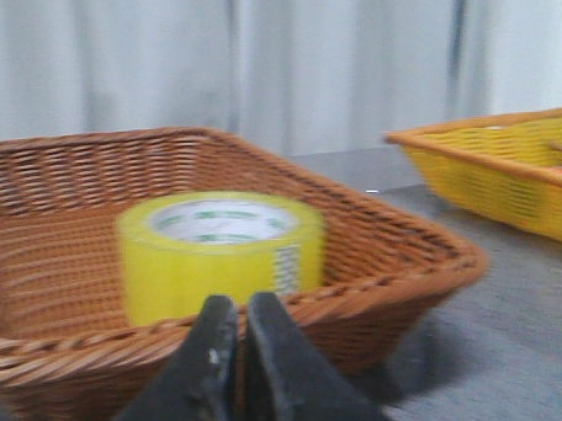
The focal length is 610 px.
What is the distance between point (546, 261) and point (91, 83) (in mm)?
458

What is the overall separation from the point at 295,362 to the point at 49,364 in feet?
0.429

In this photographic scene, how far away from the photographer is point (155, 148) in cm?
52.1

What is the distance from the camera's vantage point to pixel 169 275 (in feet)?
0.922

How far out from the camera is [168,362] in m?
0.084

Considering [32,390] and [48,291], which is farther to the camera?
[48,291]

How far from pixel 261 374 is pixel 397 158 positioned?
693 millimetres

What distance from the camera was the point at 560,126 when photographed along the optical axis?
0.688 meters

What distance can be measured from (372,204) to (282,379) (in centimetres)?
28.6

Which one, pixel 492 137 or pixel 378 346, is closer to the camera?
pixel 378 346

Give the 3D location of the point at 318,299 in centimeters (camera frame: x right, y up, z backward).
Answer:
(1.5, -3.5, -24.2)

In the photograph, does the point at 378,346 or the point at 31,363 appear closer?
the point at 31,363

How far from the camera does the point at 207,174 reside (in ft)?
1.695

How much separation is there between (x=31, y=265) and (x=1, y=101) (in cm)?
26.1

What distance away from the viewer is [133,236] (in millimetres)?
296

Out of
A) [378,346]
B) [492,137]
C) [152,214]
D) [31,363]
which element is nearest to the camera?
[31,363]

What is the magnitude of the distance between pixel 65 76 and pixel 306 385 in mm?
590

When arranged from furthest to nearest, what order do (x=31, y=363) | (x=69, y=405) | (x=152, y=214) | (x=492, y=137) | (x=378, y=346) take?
(x=492, y=137) → (x=152, y=214) → (x=378, y=346) → (x=69, y=405) → (x=31, y=363)

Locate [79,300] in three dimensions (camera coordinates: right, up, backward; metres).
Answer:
(-0.116, -0.052, -0.346)

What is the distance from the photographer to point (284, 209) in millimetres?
347

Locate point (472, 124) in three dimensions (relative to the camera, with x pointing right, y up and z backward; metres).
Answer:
(0.190, 0.086, -0.622)

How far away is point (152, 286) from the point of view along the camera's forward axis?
28.8 centimetres

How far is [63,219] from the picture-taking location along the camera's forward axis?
18.12 inches
